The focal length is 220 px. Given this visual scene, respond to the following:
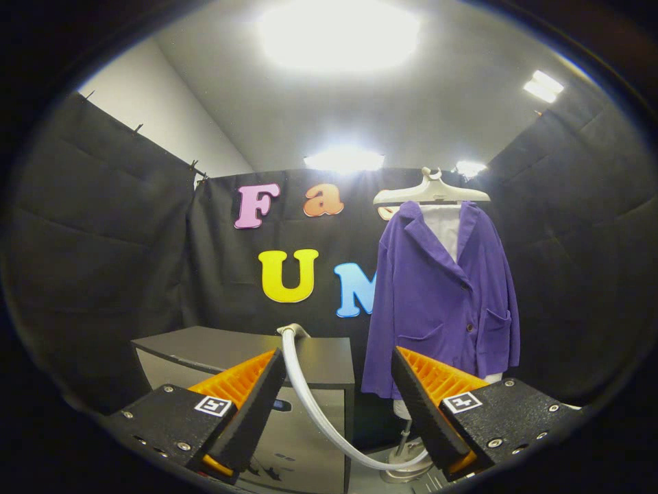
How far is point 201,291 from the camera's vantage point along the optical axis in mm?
1054

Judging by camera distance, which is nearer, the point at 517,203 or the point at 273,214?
the point at 517,203

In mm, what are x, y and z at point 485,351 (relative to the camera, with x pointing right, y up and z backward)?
(404, -305, -414)

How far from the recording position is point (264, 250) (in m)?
1.197

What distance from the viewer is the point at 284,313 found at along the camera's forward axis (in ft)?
3.551

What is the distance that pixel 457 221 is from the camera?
57.1 cm

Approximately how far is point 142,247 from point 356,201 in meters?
1.211

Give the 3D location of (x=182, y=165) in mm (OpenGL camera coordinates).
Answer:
(-970, 633, -1166)

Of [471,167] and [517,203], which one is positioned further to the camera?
[471,167]

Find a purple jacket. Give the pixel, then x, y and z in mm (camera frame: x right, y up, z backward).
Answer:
(439, 302), at (280, -159, -507)

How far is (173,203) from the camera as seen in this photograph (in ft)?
3.582

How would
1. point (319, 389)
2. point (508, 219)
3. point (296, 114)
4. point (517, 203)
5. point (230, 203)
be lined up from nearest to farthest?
point (319, 389) → point (517, 203) → point (508, 219) → point (230, 203) → point (296, 114)

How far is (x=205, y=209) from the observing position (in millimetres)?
1230

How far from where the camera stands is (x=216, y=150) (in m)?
2.013

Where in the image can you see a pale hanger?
(431, 191)

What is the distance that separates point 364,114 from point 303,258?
2039 millimetres

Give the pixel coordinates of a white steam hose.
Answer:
[312, 407]

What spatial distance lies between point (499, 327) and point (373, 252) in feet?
2.568

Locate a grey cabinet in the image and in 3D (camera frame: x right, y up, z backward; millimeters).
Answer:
[322,362], at (-16, -284, -423)

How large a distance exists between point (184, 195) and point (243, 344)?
117.8 centimetres

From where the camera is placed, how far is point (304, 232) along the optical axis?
1.238 m
